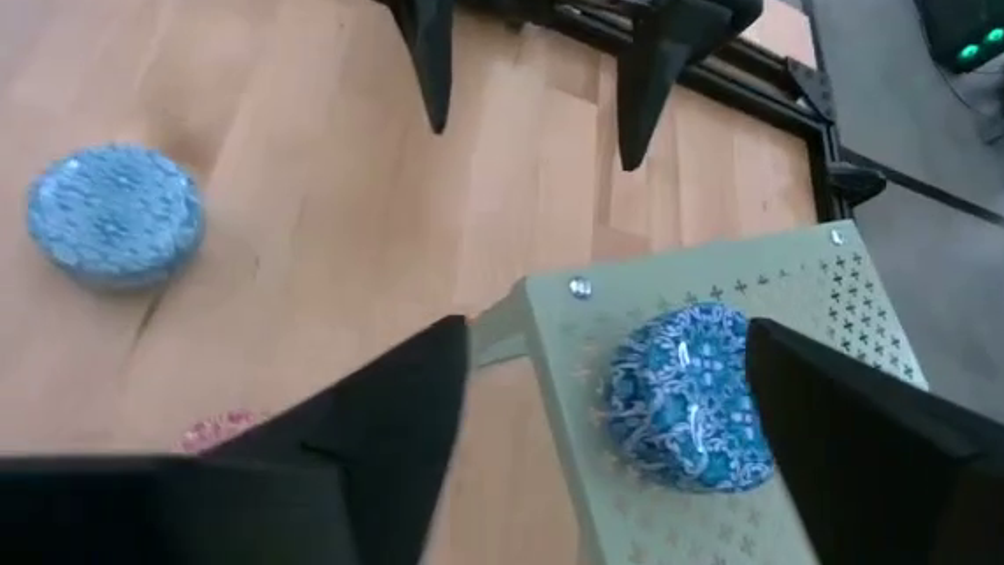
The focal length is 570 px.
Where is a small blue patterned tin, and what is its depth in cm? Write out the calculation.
Location: (115, 210)
Edge pixels: (115, 145), (115, 289)
Size in the image = 289 − 145 = 144 px
Real size ≈ 6.5 cm
Depth = focal length × real size / size in the image = 570 × 6.5 / 144 = 25.7 cm
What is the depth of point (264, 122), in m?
0.332
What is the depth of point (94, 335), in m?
0.259
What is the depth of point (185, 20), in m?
0.332
